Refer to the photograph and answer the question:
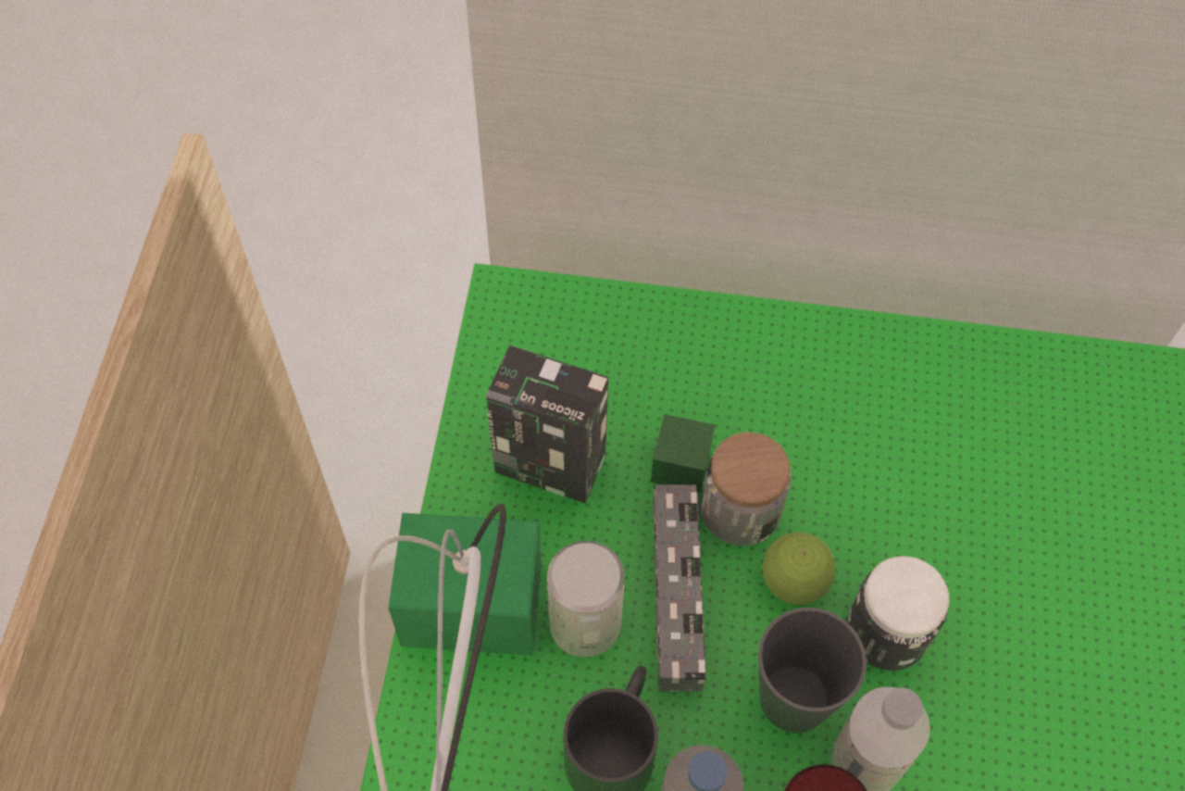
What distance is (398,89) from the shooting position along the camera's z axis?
280.0cm

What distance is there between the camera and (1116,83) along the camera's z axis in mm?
1306

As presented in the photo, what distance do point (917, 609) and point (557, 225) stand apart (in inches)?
24.97

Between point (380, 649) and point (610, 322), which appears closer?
point (610, 322)

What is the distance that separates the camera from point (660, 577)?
1294 mm

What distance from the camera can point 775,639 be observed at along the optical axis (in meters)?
1.23

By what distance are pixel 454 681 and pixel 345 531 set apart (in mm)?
1378

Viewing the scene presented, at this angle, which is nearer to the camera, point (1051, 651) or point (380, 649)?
point (1051, 651)

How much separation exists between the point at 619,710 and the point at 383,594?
3.629 feet

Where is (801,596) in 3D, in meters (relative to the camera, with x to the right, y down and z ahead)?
(0.189, 0.183, 1.286)

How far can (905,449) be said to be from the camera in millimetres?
1406

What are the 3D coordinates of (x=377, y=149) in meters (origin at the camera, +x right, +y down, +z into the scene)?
(-0.413, -0.472, 2.726)

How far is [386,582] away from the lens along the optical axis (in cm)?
229.3

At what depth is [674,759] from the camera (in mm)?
1151

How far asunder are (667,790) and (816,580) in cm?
25.1

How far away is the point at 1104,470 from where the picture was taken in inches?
55.00

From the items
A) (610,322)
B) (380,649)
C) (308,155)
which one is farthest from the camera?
(308,155)
